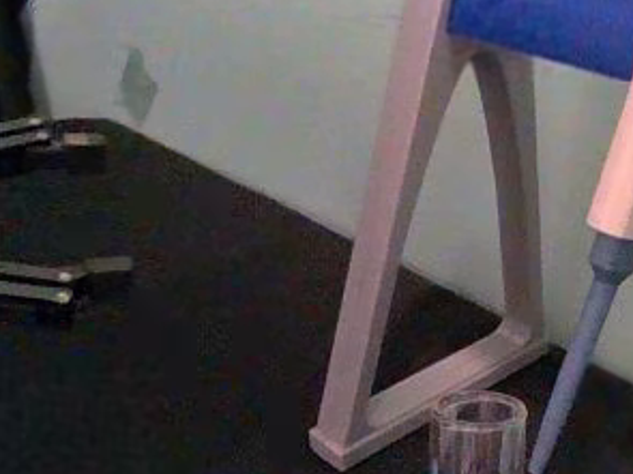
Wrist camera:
between the point at x=569, y=254 and the point at x=385, y=80 which is further from camera the point at x=385, y=80
If I'm looking through this camera, how far away is the point at x=243, y=89 in cm? 70.1 centimeters
Let me know the depth of the point at x=391, y=264. Report lengths in cm. 38.2 centimeters
Quick check: how far is the point at x=569, y=254 from the point at x=314, y=76 in cm? 23.9 centimeters
